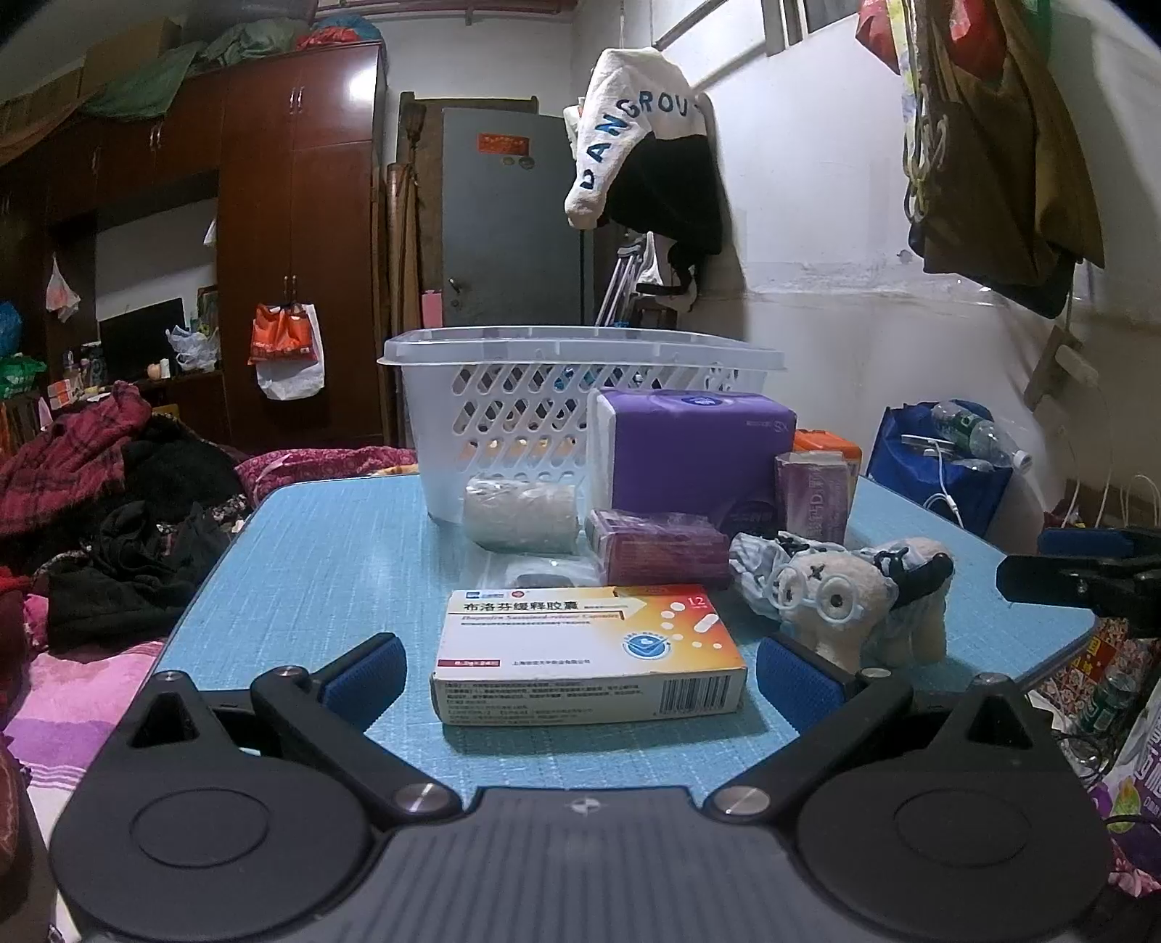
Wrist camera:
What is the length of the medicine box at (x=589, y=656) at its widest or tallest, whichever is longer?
It measures roughly 121 millimetres.

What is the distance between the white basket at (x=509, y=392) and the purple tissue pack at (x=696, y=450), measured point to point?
Approximately 123 millimetres.

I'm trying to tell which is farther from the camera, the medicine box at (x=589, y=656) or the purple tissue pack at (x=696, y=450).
The purple tissue pack.

